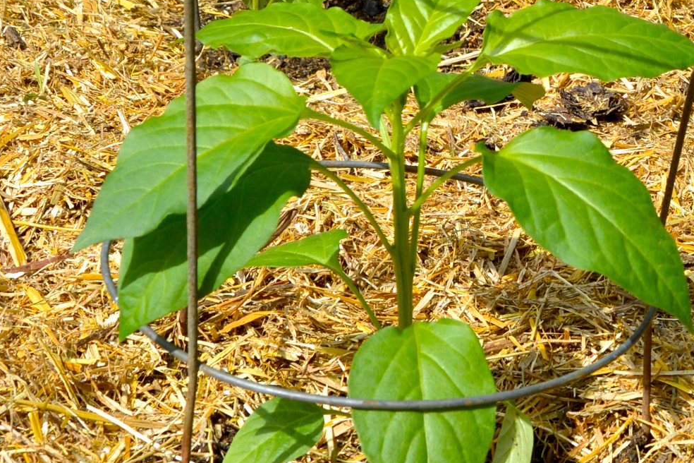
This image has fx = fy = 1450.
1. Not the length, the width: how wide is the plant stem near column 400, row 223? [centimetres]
0.8 cm
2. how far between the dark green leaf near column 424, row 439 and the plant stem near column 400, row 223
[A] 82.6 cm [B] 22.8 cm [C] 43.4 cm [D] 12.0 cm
D
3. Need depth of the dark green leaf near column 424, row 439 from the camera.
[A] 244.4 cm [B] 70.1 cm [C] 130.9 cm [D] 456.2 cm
B
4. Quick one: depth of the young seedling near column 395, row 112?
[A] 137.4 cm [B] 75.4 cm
B
